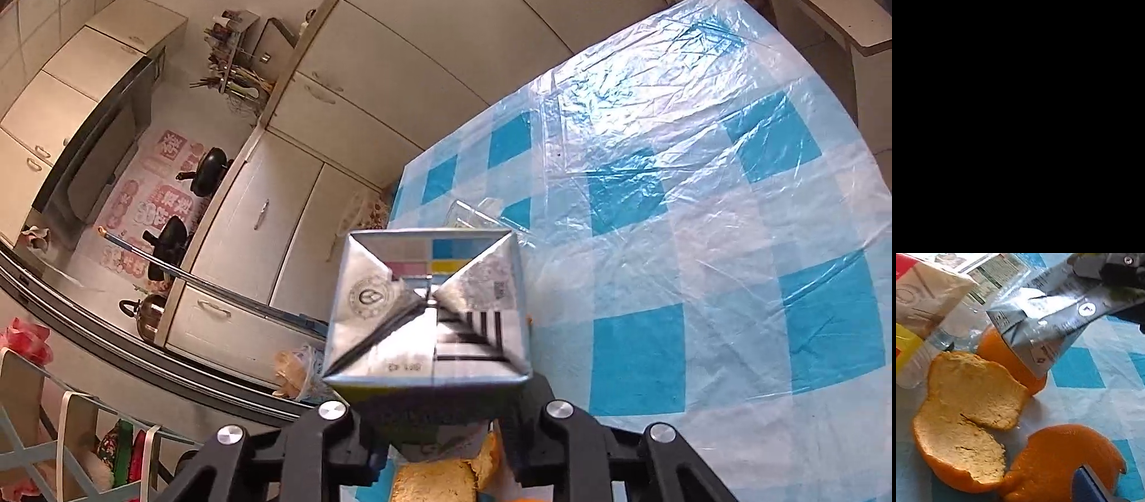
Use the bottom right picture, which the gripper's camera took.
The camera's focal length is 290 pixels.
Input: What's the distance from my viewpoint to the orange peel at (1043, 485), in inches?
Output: The camera is 6 in from the orange peel at (1043, 485).
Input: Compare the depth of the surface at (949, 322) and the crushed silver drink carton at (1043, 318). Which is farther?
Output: Farther: the surface at (949, 322)
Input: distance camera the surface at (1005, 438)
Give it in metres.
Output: That's 0.21 m.
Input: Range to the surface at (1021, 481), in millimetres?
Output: Close to 159 mm.
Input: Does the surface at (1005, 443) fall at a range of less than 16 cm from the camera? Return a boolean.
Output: False
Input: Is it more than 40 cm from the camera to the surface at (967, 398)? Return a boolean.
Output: False
